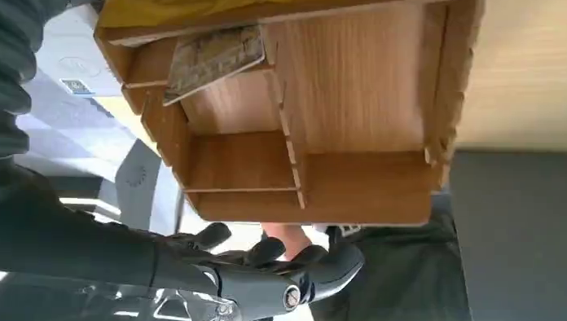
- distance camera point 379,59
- 244mm
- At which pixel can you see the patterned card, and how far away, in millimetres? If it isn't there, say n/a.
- 215,54, 193mm
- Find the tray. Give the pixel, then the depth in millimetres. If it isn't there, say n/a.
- 362,75, 256mm
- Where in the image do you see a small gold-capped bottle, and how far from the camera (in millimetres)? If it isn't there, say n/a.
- n/a
